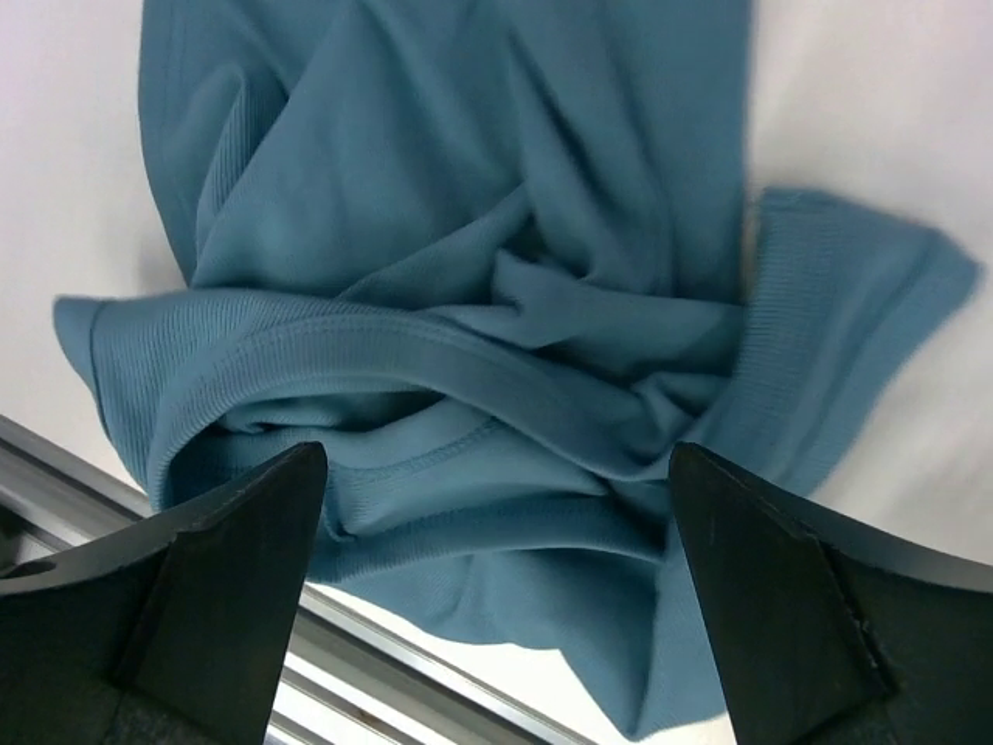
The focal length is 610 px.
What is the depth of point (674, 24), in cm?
18.2
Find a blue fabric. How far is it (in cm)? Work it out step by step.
Pixel: (453, 218)
Opposite edges: (140, 104), (846, 446)
Size in the image = √((846 − 140)² + (446 − 104)²) = 784 px
Real size ≈ 27.1 cm
Depth = focal length × real size / size in the image = 610 × 27.1 / 784 = 21.1 cm
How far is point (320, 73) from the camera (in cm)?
18.2
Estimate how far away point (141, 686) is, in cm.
7.5
